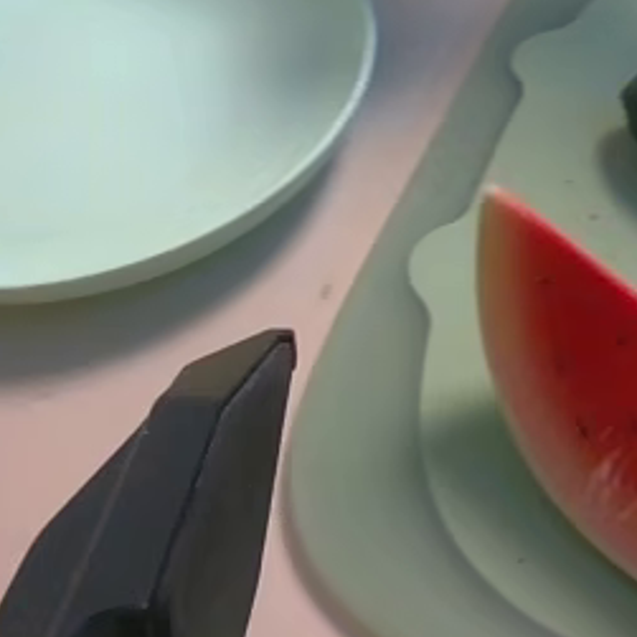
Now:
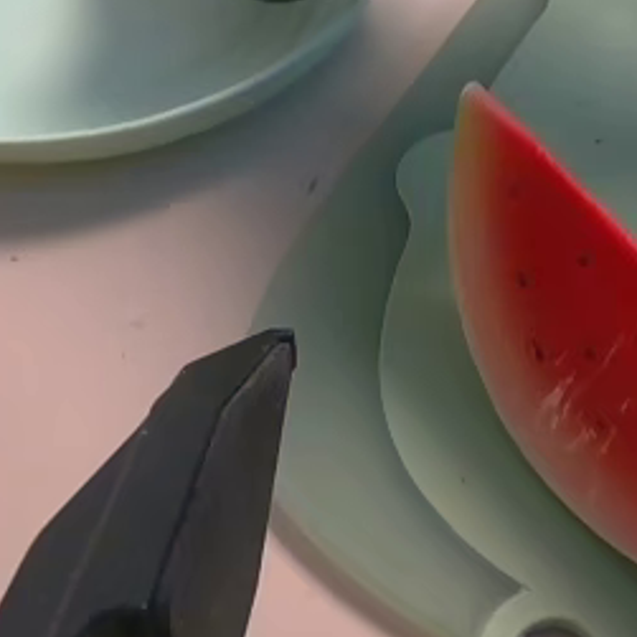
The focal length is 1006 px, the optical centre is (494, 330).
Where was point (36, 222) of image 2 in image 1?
[63, 356]
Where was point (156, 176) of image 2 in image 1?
[174, 298]
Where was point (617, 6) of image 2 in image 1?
[588, 87]
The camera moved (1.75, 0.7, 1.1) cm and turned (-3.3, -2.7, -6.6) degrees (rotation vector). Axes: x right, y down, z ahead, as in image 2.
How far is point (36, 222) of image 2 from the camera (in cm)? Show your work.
Match in image 1: (63, 356)
Lens distortion: small
With the camera's turn undone = (63, 356) rotated by (3.3, 2.7, 6.6) degrees = (121, 252)
Parallax in x = 121 - 36 = 85 px
Pixels from centre = 121 - 494 = -373 px
Depth = (focal length × move right - pixels from centre × move ahead) / parallax = (1006 × 1.75 - (-373) × 1.1) / 85 = (1760.5 - (-410.3)) / 85 = 2170.8 / 85 = 25.5 cm
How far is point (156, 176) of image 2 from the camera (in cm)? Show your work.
Match in image 1: (174, 298)
Lens distortion: small
With the camera's turn undone = (174, 298) rotated by (3.3, 2.7, 6.6) degrees = (233, 207)
Parallax in x = 233 - 156 = 77 px
Pixels from centre = 233 - 494 = -261 px
Depth = (focal length × move right - pixels from centre × move ahead) / parallax = (1006 × 1.75 - (-261) × 1.1) / 77 = (1760.5 - (-287.1)) / 77 = 2047.6 / 77 = 26.6 cm
